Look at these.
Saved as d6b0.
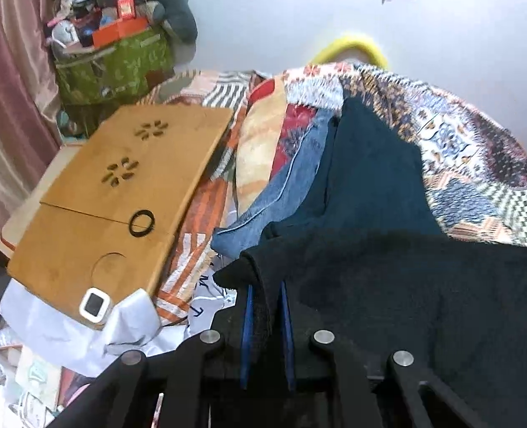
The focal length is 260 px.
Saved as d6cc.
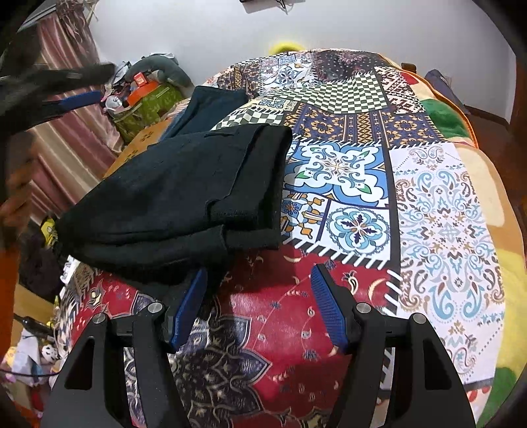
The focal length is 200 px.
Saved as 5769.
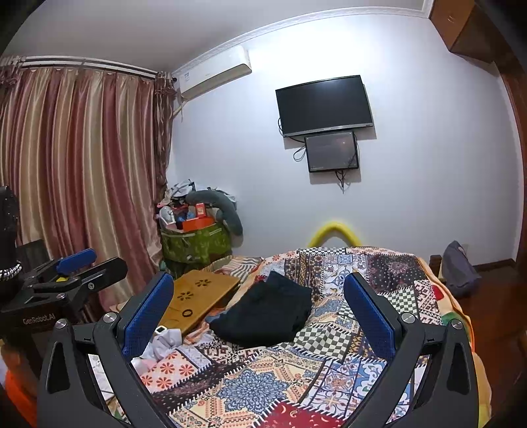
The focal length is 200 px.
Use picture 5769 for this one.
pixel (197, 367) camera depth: 41.5 cm
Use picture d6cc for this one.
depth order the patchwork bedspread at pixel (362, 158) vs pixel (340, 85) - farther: pixel (340, 85)
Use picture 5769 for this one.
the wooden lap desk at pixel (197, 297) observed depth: 82.7 cm
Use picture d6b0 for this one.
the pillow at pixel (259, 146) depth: 44.1 cm
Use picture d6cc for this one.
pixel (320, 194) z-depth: 20.7 cm
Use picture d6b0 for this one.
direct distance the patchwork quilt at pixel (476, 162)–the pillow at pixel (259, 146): 49.3 cm
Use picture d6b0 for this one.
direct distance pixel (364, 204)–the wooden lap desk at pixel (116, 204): 38.0 cm
